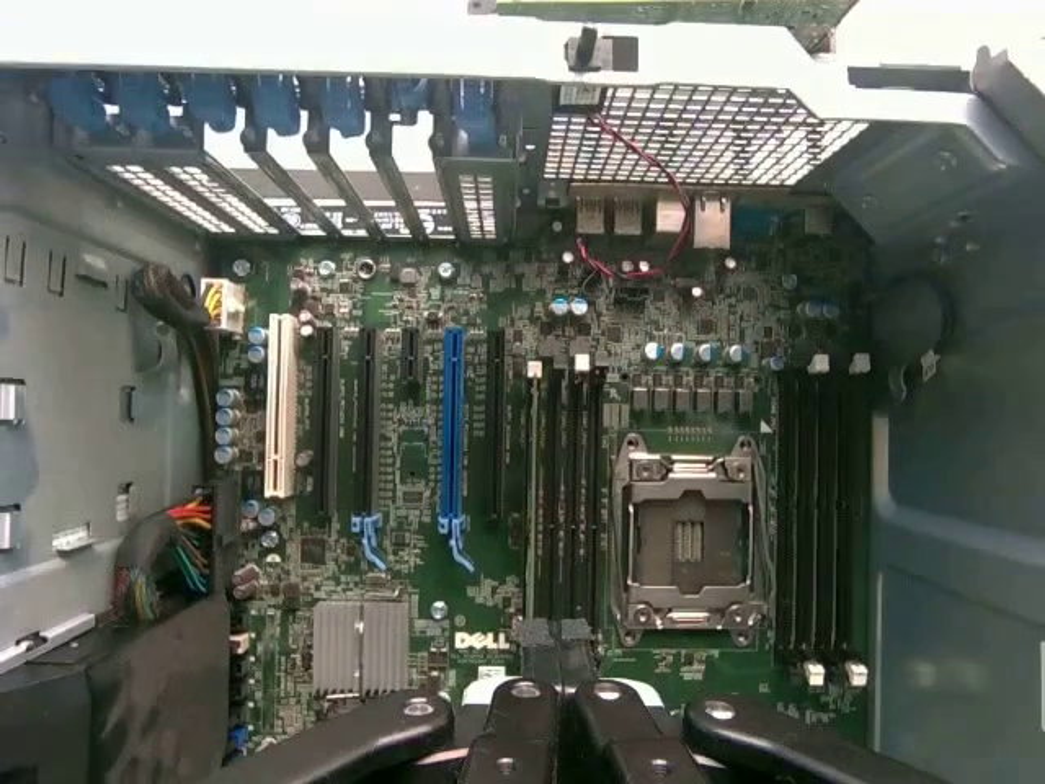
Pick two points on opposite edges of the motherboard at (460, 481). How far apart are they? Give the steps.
Actual size ≈ 30.2 cm
Edge pixels: (242, 485), (858, 475)
Size in pixels = √((858 − 242)² + (485 − 475)²) = 616 px
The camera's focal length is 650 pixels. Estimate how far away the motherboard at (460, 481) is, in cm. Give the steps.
Distance from the camera = focal length × actual size ÷ size in pixels = 650 × 30.2 ÷ 616 = 31.9 cm
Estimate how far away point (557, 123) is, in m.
0.23
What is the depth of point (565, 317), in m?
0.32
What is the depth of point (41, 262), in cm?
20.4
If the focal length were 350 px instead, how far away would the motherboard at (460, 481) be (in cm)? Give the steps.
Distance from the camera = focal length × actual size ÷ size in pixels = 350 × 30.2 ÷ 616 = 17.2 cm
